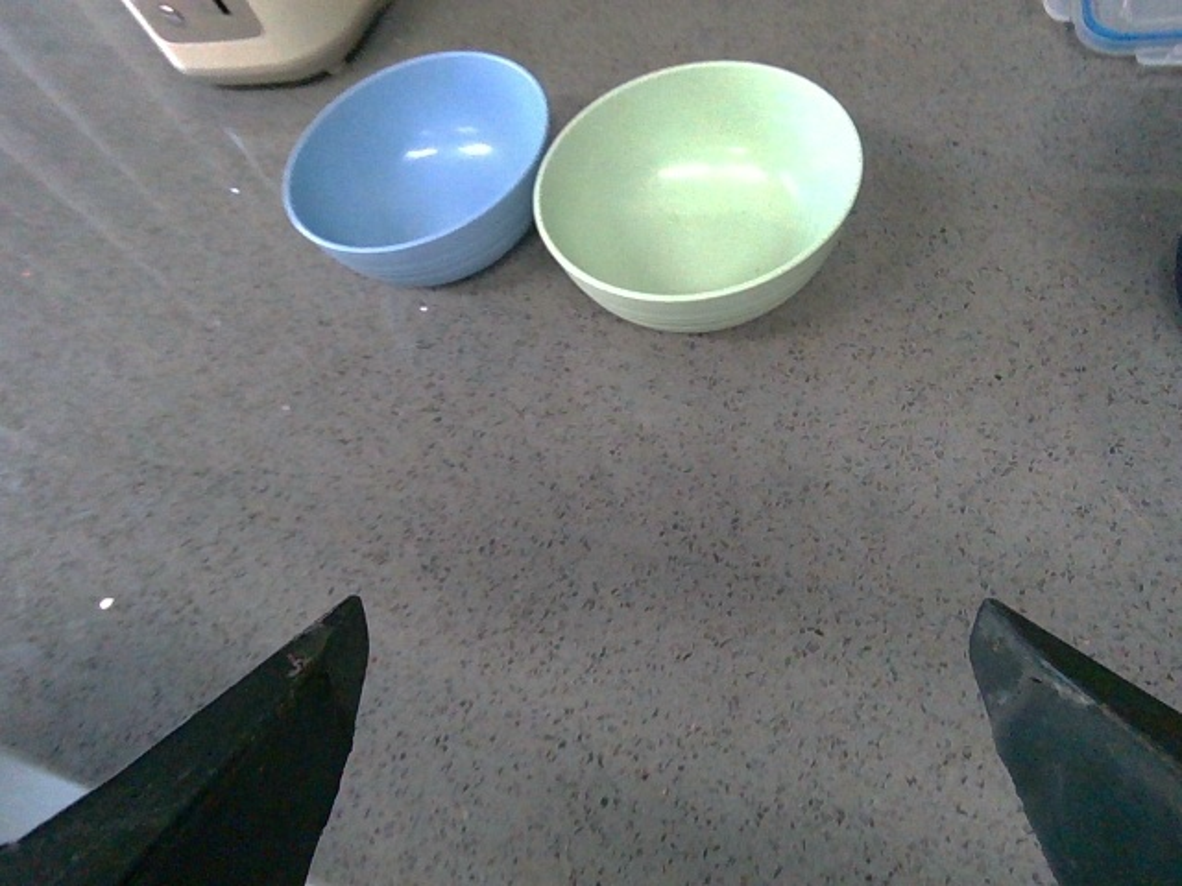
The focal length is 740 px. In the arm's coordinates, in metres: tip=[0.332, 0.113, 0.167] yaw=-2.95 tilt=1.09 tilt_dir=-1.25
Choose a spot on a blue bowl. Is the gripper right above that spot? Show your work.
Blue bowl: at (409, 179)
Going straight down, the gripper lands at: (741, 787)
Error right in the image ≈ -0.148 m
Error up in the image ≈ 0.306 m
Image right, in the arm's axes = (cos(yaw), sin(yaw)) = (cos(-2.95), sin(-2.95)) = (-0.982, -0.190)
Image up, in the arm's axes = (-sin(yaw), cos(yaw)) = (0.190, -0.982)
Move = error right * image right + error up * image up = -0.148 * (-0.982, -0.190) + 0.306 * (0.190, -0.982) = (0.203, -0.272) m
New position = tip + move = (0.332, 0.113) + (0.203, -0.272) = (0.535, -0.159) m
Length of the move = sqrt(0.203^2 + (-0.272)^2) = 0.339 m
Lined up (within 0.02 m)? 0.339 >= 0.02, so no
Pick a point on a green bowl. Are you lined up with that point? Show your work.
Green bowl: at (695, 194)
Going straight down, the gripper lands at: (741, 787)
Error right in the image ≈ 0.006 m (as if seen from straight overhead; perspective puts the point's pixel left of the landing spot)
Error up in the image ≈ 0.266 m
Image right, in the arm's axes = (cos(yaw), sin(yaw)) = (cos(-2.95), sin(-2.95)) = (-0.982, -0.190)
Image up, in the arm's axes = (-sin(yaw), cos(yaw)) = (0.190, -0.982)
Move = error right * image right + error up * image up = 0.006 * (-0.982, -0.190) + 0.266 * (0.190, -0.982) = (0.045, -0.262) m
New position = tip + move = (0.332, 0.113) + (0.045, -0.262) = (0.377, -0.149) m
Length of the move = sqrt(0.045^2 + (-0.262)^2) = 0.266 m
Lined up (within 0.02 m)? 0.266 >= 0.02, so no
